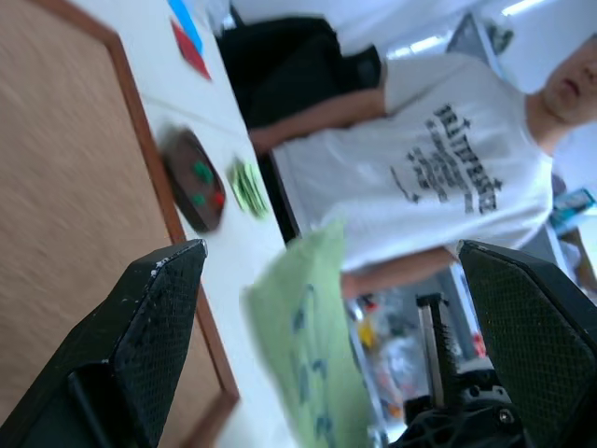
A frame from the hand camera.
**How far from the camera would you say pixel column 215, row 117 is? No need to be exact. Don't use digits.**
Nineteen inches

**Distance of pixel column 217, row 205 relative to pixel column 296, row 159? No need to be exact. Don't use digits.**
Twenty inches

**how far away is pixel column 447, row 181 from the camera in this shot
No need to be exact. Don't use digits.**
Thirty-three inches

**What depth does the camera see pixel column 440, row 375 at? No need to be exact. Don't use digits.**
Seven inches

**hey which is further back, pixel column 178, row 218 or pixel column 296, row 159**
Pixel column 296, row 159

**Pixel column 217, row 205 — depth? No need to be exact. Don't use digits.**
Fifteen inches

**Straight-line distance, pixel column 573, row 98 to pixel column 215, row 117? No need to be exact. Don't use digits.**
Twenty-nine inches

